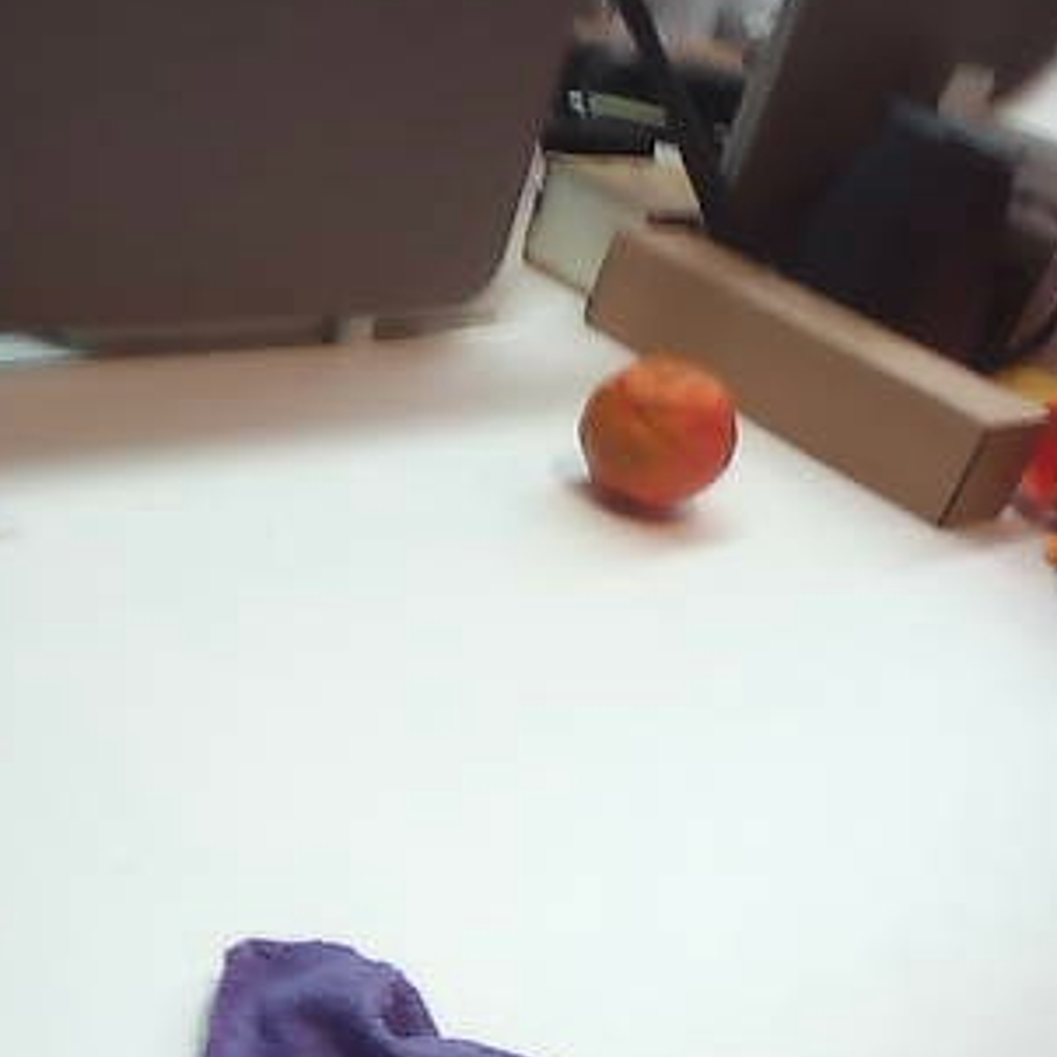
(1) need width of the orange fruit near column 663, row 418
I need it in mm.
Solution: 80 millimetres
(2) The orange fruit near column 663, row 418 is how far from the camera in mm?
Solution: Approximately 826 millimetres.
